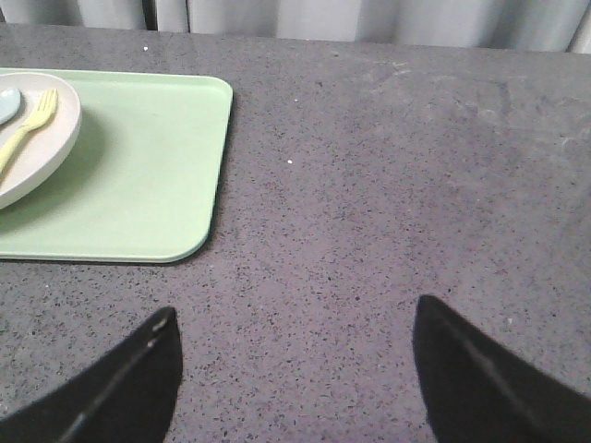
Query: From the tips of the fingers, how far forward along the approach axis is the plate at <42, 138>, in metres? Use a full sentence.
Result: In the pointing direction, the distance still to close between the jaws and the plate at <42, 138> is 0.35m.
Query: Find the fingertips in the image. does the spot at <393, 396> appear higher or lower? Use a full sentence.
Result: The spot at <393, 396> is lower in the image.
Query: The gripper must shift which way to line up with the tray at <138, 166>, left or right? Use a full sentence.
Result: The lateral correction needed for the tray at <138, 166> is to the left.
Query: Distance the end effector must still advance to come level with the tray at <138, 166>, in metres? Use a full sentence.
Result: To be level with the tray at <138, 166>, the gripper must still advance 0.33m.
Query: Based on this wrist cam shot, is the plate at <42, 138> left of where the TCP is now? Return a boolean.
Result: true
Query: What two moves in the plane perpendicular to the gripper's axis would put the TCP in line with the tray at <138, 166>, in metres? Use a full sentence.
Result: In gripper coordinates, pointing the fingers straight at the tray at <138, 166> calls for a shift of 0.15m left and 0.04m down.
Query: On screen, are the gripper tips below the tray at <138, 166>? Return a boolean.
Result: True.
